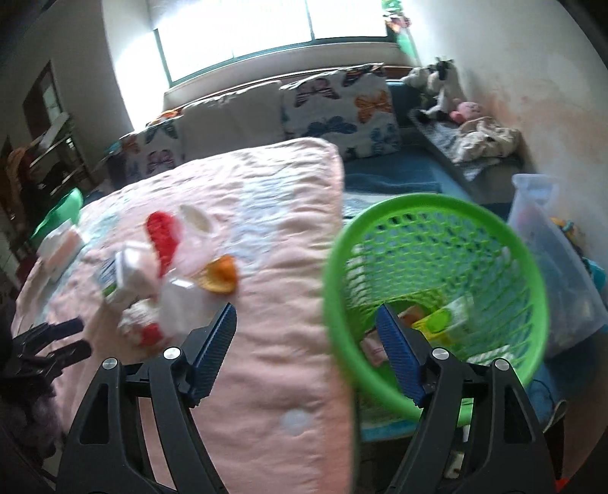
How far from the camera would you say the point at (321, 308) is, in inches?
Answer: 8.1 in.
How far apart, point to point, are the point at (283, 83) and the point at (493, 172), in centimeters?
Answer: 123.6 cm.
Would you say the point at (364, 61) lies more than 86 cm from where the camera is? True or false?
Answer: True.
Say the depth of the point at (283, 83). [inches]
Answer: 46.7 in.
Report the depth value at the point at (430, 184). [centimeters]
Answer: 80.6 cm.
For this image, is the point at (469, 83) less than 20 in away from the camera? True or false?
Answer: False.
